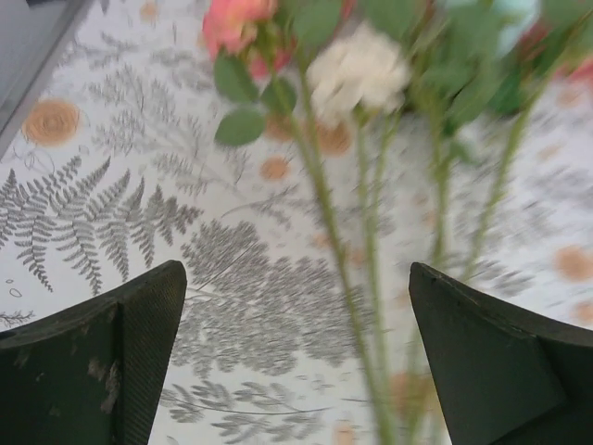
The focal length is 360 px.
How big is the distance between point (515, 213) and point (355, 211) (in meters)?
0.14

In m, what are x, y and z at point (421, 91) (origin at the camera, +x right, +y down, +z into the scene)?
(0.100, -0.103, 0.281)

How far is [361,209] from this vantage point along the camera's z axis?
0.926ft

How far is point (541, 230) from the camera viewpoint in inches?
11.50

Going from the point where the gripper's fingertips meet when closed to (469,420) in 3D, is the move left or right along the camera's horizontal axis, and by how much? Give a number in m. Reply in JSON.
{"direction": "right", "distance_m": 0.046}

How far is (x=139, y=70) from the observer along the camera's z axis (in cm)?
30.0

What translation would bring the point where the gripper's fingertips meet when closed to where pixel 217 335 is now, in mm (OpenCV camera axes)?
(-52, 56, 94)

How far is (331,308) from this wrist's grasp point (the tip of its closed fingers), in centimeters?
11.7

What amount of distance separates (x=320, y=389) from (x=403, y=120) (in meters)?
0.23

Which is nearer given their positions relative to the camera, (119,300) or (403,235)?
(119,300)

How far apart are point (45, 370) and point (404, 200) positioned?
0.860 ft

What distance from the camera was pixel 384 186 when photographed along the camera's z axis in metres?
0.29

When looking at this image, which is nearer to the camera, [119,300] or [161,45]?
[119,300]

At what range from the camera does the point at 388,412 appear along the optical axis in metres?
0.24

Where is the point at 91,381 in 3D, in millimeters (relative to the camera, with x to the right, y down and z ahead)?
(-46, 36, 82)

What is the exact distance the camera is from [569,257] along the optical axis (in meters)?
0.29

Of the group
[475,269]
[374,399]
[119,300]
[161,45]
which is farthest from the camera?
[161,45]

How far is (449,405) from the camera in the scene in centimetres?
10.9

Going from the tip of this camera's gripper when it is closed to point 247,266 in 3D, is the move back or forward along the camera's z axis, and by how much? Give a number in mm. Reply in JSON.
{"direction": "forward", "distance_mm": 110}

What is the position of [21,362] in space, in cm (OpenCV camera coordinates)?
(-4.7, 2.4, 6.2)

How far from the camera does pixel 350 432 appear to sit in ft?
0.76

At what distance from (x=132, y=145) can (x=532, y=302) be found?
1.077ft

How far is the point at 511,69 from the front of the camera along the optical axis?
31.5cm

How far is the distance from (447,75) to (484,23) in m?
0.07

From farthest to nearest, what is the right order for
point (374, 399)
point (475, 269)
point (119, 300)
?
point (475, 269)
point (374, 399)
point (119, 300)

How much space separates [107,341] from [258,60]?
10.36 inches

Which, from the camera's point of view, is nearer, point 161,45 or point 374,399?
point 374,399
